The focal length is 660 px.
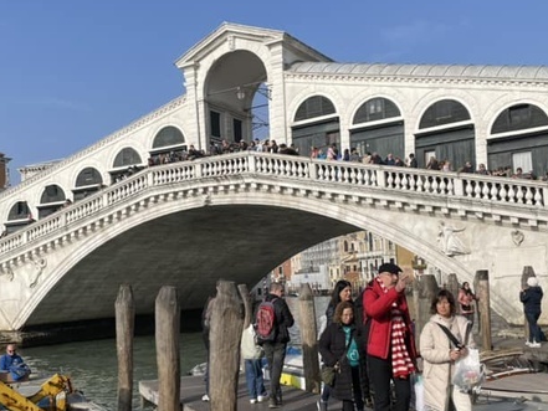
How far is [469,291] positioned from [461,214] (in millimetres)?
3670

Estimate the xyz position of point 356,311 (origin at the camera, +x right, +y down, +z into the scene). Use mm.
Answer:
(774, 996, 6133)

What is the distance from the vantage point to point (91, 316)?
2489 centimetres

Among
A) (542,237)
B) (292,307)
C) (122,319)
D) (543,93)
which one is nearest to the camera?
(122,319)

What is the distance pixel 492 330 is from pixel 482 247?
191 centimetres

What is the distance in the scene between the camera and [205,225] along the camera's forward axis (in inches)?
863

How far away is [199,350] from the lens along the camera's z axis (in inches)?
795

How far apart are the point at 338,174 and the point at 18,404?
10940 mm

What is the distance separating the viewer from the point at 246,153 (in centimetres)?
1835

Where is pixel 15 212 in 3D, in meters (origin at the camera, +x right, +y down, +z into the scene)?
(-11.11, 0.34, 28.85)

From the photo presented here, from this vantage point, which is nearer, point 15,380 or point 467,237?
point 15,380

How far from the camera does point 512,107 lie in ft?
57.7

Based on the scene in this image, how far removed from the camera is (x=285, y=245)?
26.4 m

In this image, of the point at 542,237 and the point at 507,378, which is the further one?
the point at 542,237

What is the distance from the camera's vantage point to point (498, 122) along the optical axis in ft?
58.4

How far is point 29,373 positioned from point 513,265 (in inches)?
390

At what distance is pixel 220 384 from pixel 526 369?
6139 mm

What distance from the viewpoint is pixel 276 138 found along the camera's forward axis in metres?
22.2

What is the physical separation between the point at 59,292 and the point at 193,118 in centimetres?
779

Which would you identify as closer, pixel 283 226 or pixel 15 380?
pixel 15 380

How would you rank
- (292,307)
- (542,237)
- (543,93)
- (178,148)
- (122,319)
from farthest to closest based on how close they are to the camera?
(292,307)
(178,148)
(543,93)
(542,237)
(122,319)

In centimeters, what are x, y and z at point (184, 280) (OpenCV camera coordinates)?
(-365, 305, 2691)

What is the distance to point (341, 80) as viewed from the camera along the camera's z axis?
21.0m
